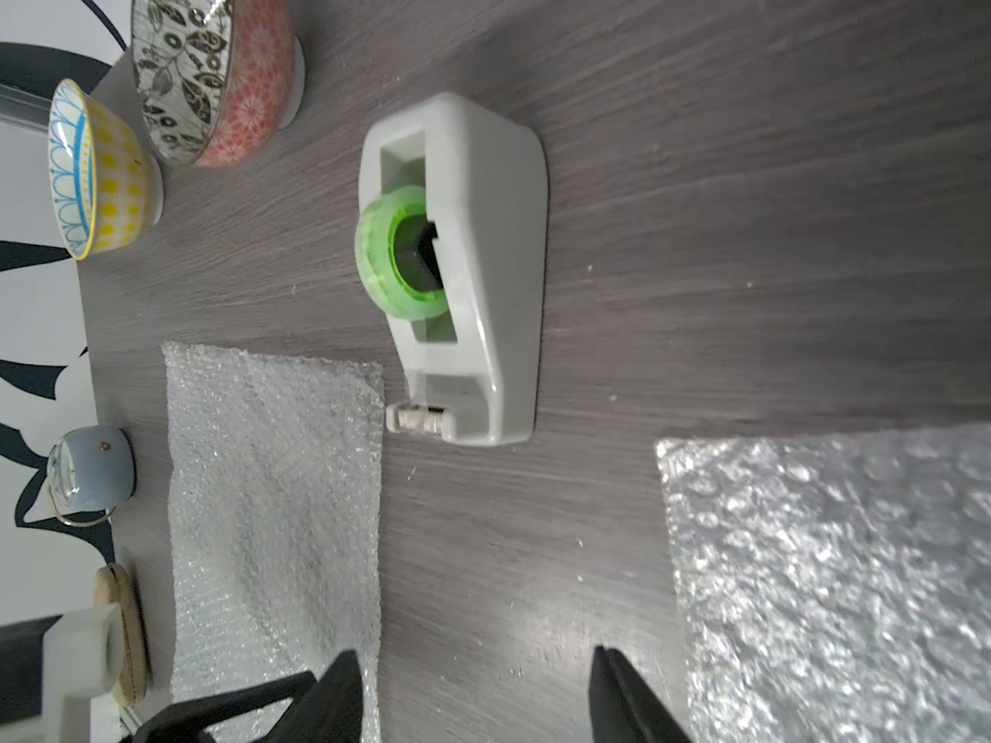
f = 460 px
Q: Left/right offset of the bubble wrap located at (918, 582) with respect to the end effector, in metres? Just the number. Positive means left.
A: -0.115
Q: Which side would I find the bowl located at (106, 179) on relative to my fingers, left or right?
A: left
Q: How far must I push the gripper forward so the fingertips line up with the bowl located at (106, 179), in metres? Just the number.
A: 0.304
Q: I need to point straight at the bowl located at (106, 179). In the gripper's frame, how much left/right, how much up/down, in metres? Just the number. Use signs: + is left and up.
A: (0.286, 0.080)
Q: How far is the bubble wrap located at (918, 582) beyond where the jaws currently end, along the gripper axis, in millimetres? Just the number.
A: 29
